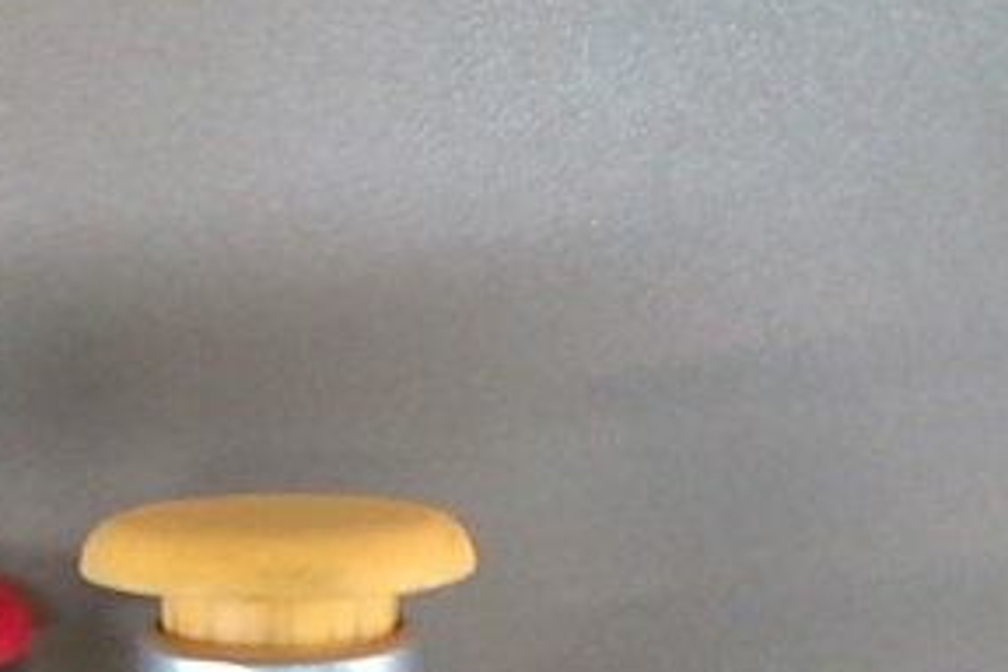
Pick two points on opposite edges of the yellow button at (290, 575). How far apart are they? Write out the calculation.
Physical size ≈ 3.8 cm
Endpoints: (85, 575), (467, 575)
Size in the image = 467 − 85 = 382 px
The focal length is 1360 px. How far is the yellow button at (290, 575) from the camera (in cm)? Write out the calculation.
Distance = focal length × physical size ÷ size in the image = 1360 × 3.8 ÷ 382 = 13.5 cm
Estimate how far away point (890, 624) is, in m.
0.213
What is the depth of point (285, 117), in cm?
20.1
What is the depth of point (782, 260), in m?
0.203
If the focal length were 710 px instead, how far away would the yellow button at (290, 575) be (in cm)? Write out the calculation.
Distance = focal length × physical size ÷ size in the image = 710 × 3.8 ÷ 382 = 7.1 cm
